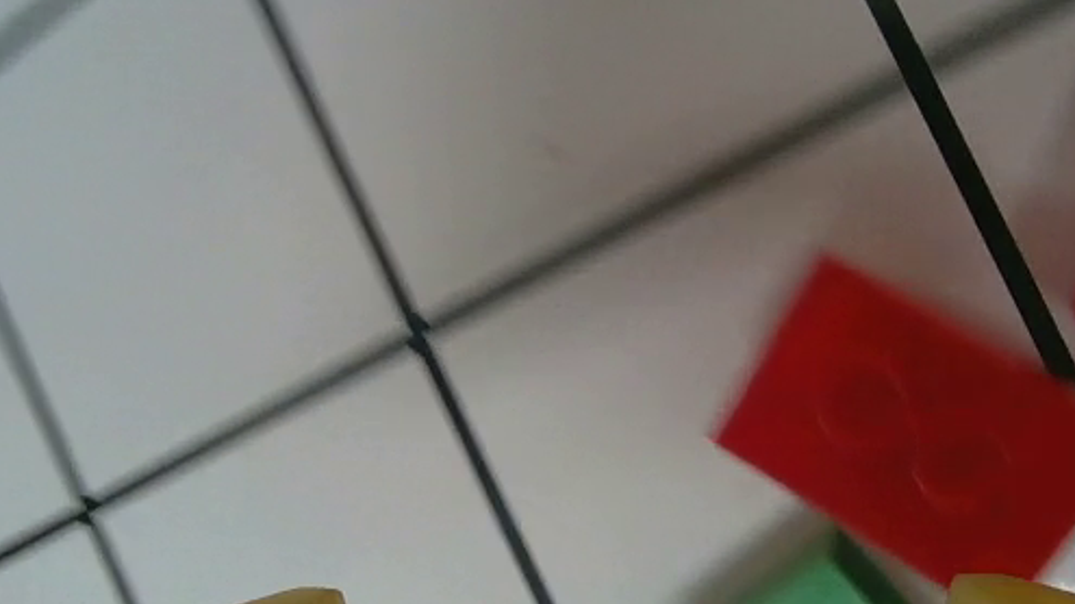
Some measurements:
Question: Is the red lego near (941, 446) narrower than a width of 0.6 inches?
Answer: No

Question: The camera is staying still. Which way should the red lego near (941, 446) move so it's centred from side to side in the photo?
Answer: left

